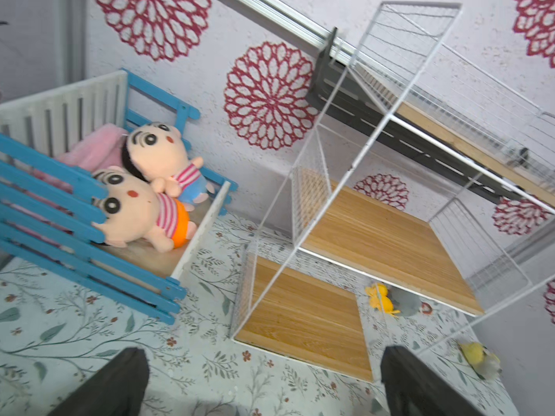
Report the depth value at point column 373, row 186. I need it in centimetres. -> 69.2 cm
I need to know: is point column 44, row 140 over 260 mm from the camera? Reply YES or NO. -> YES
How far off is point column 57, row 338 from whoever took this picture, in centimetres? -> 34.0 cm
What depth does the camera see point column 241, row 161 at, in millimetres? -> 650 mm
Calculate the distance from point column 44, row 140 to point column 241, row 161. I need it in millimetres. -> 372 mm
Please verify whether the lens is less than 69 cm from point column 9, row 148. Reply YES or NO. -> YES
